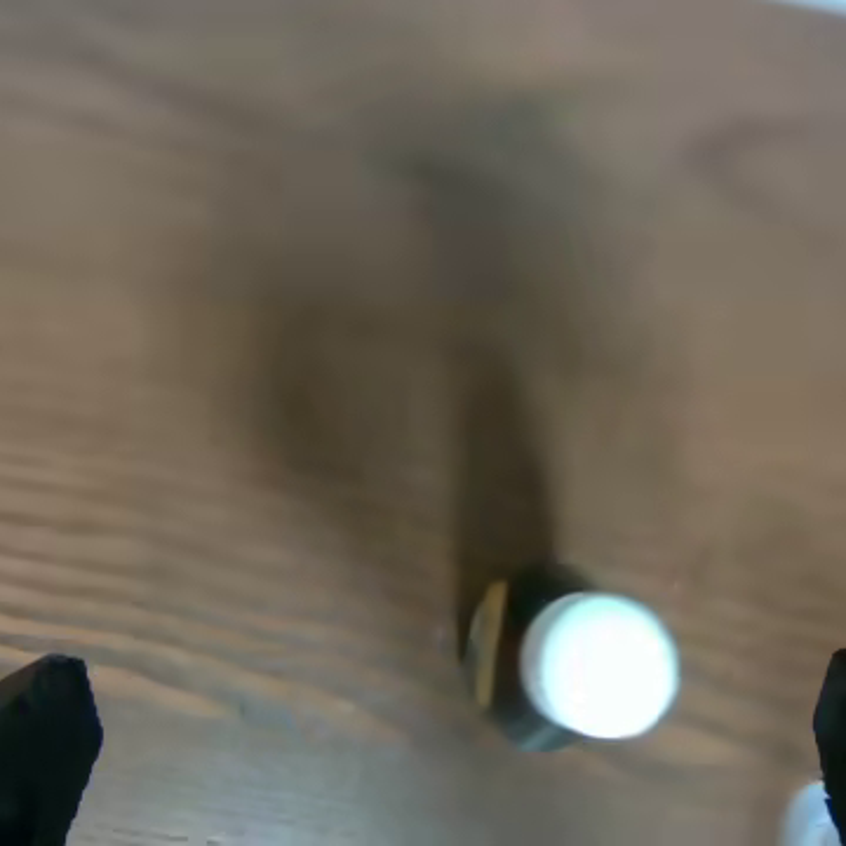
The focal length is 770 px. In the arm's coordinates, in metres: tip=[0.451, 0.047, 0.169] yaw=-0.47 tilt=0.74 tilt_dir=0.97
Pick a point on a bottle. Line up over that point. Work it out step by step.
Bottle: at (581, 666)
Spot straight below the gripper: (373, 662)
Offset right in the image ≈ 0.038 m
Offset up in the image ≈ 0.002 m
Image right, in the arm's axes = (cos(yaw), sin(yaw)) = (cos(-0.47), sin(-0.47)) = (0.892, -0.453)
Image up, in the arm's axes = (-sin(yaw), cos(yaw)) = (0.453, 0.892)
Move = offset right × image right + offset up × image up = 0.038 × (0.892, -0.453) + 0.002 × (0.453, 0.892) = (0.035, -0.015) m
Target = tip + move = (0.451, 0.047) + (0.035, -0.015) = (0.486, 0.032) m
Length of the move = √(0.035² + (-0.015)²) = 0.038 m
Lined up before moving (within 0.02 m)? 0.038 ≥ 0.02, so no
